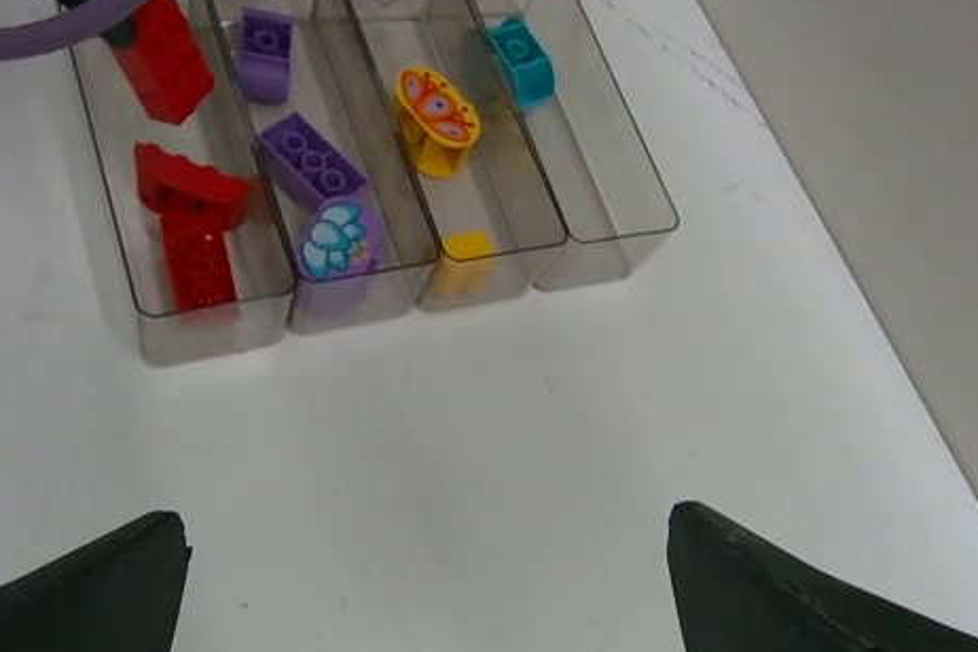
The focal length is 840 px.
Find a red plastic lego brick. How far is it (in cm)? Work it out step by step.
Pixel: (166, 70)
Edge pixels: (127, 79), (196, 42)
Apparent size = √((196 − 127)² + (79 − 42)²) = 78 px
Actual size ≈ 3.6 cm
Depth = focal length × actual size / apparent size = 840 × 3.6 / 78 = 38.8 cm
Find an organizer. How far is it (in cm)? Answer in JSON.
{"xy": [212, 136], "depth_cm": 49.7}
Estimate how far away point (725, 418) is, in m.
0.53
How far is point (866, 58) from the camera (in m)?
0.56
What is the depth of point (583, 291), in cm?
53.5
